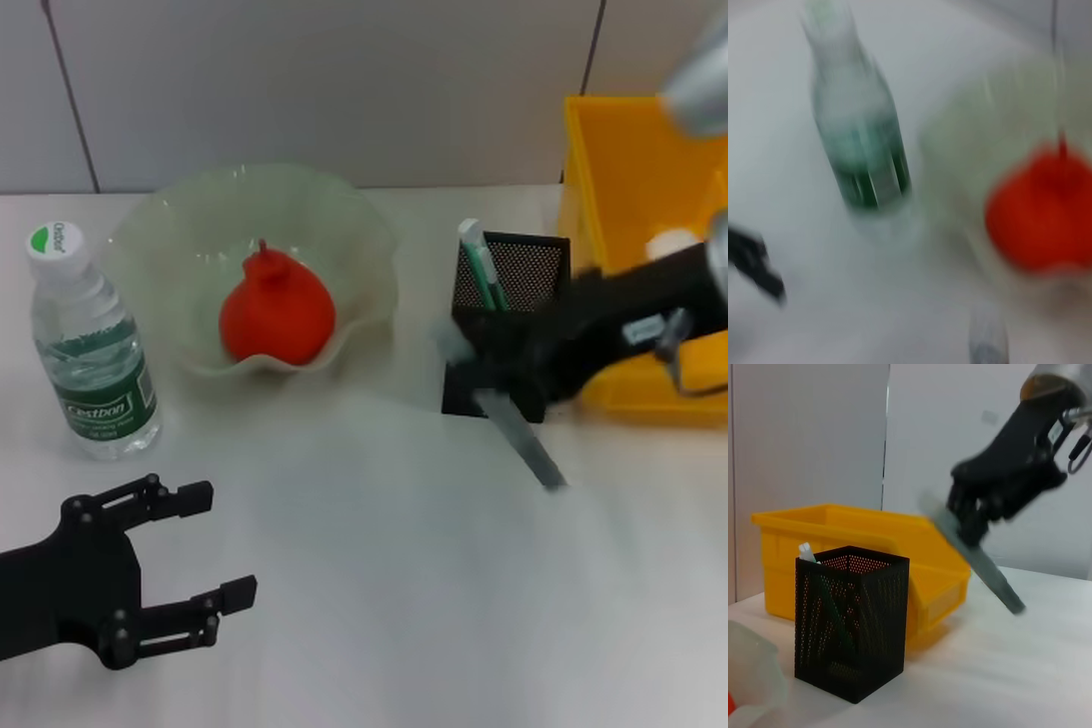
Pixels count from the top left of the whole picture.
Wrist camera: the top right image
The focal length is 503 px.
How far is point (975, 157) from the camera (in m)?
0.441
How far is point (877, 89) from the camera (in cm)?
34.7
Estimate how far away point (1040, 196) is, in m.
0.350
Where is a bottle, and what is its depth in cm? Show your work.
Location: (862, 141)
Endpoints: (817, 125), (895, 108)
Span in pixels = √((895 - 817)² + (125 - 108)²) = 80 px
Physical span ≈ 5.7 cm
Distance = focal length × physical span / span in pixels = 503 × 5.7 / 80 = 35.8 cm
